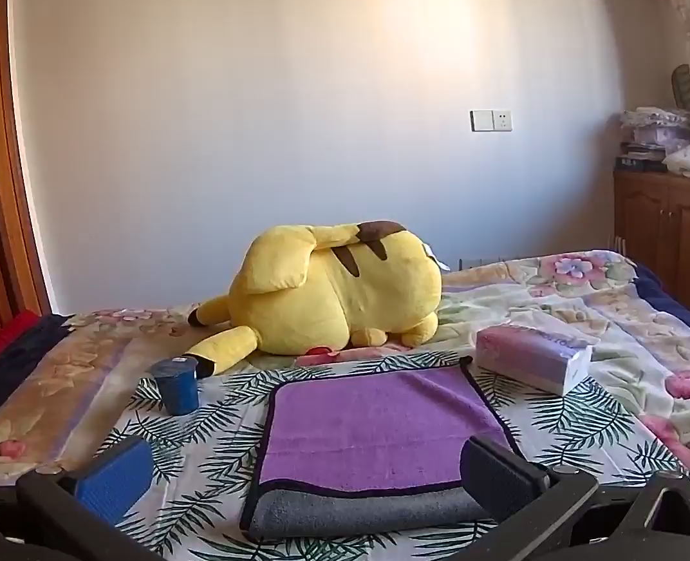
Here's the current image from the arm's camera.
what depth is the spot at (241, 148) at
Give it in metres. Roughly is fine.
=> 1.7
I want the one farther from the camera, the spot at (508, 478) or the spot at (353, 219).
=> spot at (353, 219)
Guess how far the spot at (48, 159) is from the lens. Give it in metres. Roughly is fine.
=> 1.6
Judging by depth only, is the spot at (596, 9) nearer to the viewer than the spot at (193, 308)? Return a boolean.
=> False
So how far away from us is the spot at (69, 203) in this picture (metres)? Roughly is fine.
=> 1.7
